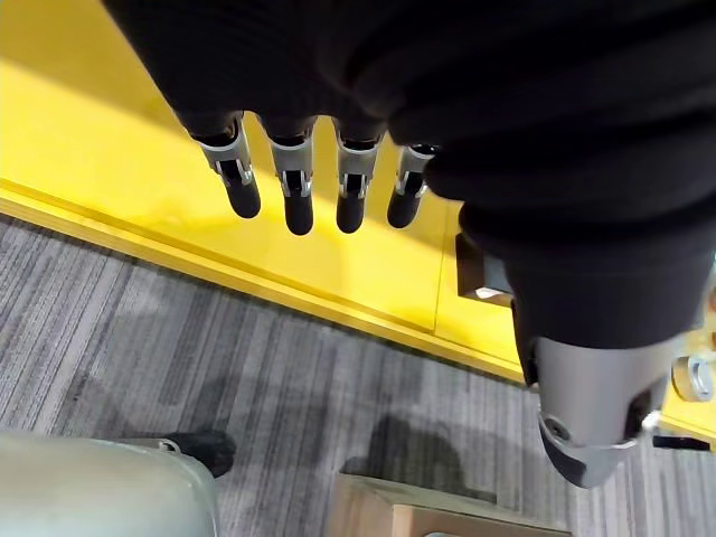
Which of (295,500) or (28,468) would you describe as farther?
(295,500)

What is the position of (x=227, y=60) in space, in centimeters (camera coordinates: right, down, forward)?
(-2.5, -4.0, 6.2)

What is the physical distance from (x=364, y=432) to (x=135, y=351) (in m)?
0.379

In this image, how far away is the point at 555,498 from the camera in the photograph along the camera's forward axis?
701 millimetres

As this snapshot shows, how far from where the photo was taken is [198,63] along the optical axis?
6.3 cm

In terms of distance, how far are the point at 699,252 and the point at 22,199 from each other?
470mm

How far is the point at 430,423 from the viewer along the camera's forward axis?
63.7cm

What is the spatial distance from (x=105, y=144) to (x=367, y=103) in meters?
0.410

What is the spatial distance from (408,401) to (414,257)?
30.9 centimetres

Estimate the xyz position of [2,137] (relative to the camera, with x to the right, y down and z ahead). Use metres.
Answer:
(-0.346, -0.139, 0.316)

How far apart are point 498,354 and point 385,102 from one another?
0.473 metres

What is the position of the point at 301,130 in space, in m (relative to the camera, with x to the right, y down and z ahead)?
(-0.022, -0.053, 0.118)

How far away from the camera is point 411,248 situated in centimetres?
46.5

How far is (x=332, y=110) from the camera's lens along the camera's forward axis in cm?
7.9

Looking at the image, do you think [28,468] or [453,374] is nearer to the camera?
[28,468]

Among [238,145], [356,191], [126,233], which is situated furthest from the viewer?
[126,233]

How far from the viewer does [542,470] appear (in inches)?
27.90

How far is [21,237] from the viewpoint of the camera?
47.9 centimetres

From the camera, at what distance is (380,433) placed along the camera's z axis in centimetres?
59.5

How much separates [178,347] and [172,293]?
0.085 metres

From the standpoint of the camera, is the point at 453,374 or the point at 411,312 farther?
the point at 453,374

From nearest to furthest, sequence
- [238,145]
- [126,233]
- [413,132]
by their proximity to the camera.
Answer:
[413,132], [238,145], [126,233]

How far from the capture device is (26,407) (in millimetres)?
433
